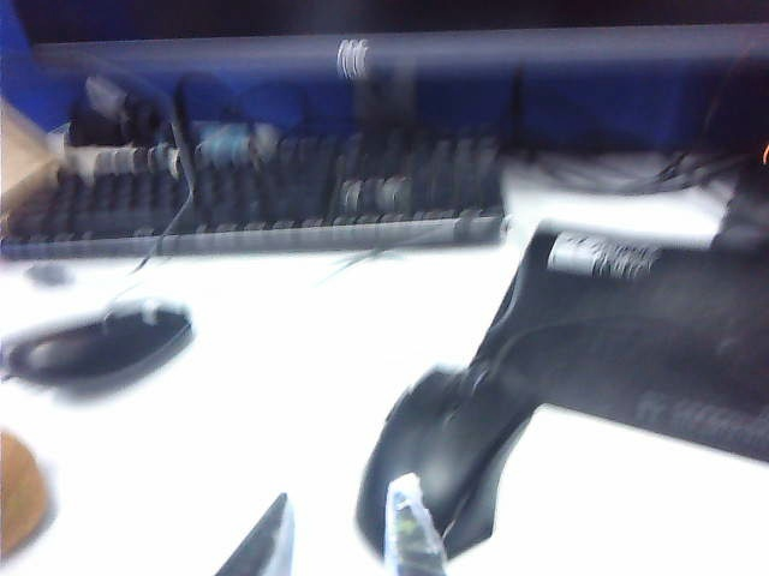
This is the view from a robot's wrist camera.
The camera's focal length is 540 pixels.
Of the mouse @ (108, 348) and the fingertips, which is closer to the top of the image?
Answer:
the mouse @ (108, 348)
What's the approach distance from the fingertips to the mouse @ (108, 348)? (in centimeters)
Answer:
about 18.3cm
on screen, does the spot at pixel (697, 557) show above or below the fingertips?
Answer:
below
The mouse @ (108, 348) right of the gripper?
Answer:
no
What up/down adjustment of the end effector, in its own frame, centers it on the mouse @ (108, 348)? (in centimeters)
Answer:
down: 11.2cm
